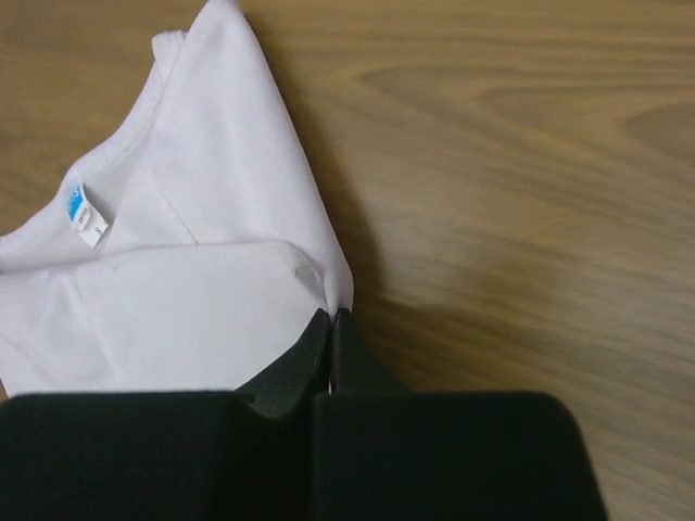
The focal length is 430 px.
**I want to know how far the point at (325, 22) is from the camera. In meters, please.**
0.17 meters.

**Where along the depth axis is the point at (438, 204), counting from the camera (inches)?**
6 inches.

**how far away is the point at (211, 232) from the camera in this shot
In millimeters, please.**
182 millimeters.

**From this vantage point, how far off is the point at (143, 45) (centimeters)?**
20 centimeters.

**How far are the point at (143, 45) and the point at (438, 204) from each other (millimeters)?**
160 millimeters.

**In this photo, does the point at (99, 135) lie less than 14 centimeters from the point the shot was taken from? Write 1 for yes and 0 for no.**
0

